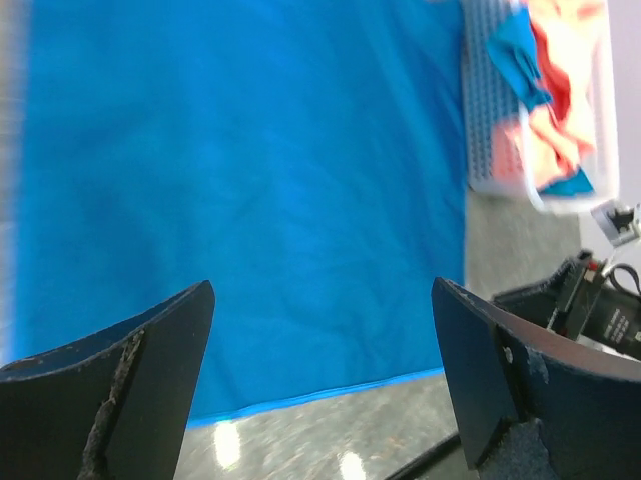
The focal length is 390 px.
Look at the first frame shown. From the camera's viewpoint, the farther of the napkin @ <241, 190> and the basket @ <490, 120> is the basket.
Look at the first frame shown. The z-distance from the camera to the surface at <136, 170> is 29.2cm.
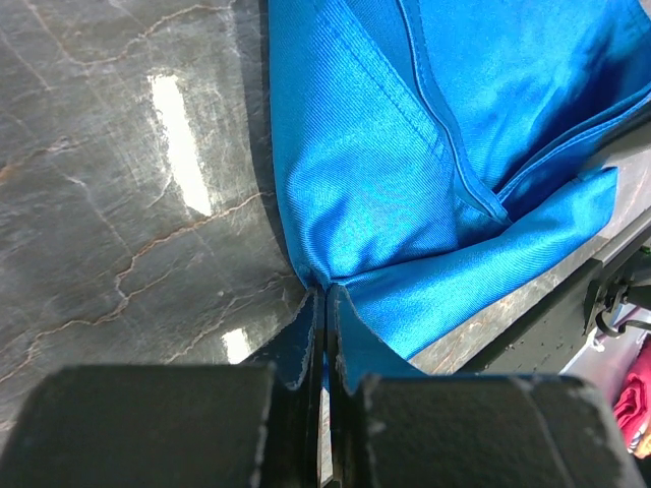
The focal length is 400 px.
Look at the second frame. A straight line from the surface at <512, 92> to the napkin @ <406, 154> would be 7.6cm long.
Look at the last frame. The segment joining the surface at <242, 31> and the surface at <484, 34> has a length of 10.8cm.
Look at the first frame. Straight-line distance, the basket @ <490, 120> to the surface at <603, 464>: 47.5cm.
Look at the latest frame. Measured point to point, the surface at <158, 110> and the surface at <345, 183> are 6.3cm apart.
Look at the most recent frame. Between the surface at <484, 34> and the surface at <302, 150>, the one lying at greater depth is the surface at <484, 34>.
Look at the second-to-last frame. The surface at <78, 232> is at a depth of 26.8cm.
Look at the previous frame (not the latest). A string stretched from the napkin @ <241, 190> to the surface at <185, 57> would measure 11.5cm.
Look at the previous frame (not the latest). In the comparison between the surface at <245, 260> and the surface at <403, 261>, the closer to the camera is the surface at <245, 260>.
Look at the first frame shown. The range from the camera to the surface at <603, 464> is 6.2cm.
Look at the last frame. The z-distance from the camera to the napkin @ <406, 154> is 15.3cm.
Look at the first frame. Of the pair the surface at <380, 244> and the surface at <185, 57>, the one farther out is the surface at <380, 244>.
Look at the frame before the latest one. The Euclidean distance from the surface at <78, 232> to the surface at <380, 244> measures 28.2cm.
